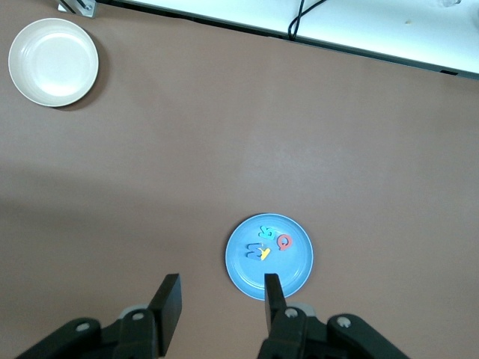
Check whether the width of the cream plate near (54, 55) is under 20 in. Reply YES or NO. YES
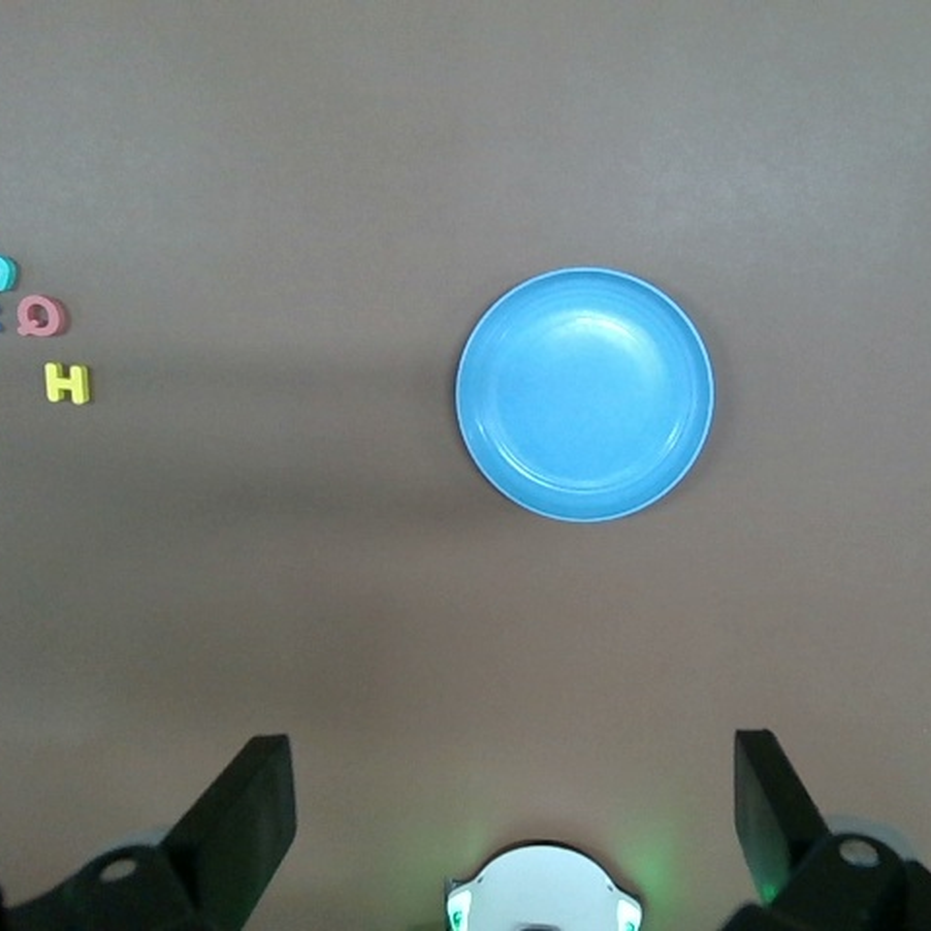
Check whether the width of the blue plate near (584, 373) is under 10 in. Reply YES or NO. YES
